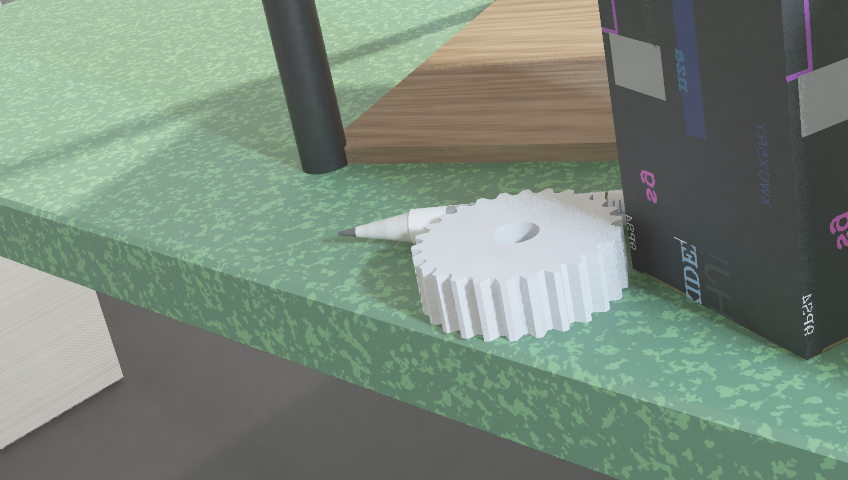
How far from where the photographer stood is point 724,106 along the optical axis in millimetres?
286

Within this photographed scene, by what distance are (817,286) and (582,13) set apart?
298 millimetres

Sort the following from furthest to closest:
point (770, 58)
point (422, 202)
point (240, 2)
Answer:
point (240, 2), point (422, 202), point (770, 58)

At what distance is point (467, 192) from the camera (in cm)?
42.0

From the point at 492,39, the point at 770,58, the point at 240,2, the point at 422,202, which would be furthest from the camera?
the point at 240,2

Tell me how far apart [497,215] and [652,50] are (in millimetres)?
73

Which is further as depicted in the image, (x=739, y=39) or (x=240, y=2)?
(x=240, y=2)

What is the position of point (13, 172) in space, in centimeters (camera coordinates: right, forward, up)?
(-16.9, 52.8, 2.8)

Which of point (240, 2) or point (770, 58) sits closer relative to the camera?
point (770, 58)

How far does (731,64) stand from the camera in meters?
0.28

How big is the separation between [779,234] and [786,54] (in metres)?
0.04

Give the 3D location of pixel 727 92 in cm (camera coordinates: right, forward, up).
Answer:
(6.7, 28.3, 3.3)

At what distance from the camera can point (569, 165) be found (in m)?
0.42

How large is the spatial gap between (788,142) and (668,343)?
64 mm

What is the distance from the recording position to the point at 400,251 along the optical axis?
1.272 feet

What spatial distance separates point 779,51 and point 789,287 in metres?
0.06

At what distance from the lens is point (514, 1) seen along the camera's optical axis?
60.2cm

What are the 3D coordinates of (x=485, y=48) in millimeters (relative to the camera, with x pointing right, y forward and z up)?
(26, 541, 81)

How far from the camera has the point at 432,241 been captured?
0.35m

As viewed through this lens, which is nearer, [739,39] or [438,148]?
[739,39]

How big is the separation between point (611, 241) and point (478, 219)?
0.04m

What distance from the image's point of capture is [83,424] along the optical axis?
1559 mm

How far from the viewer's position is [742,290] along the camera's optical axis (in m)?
0.30
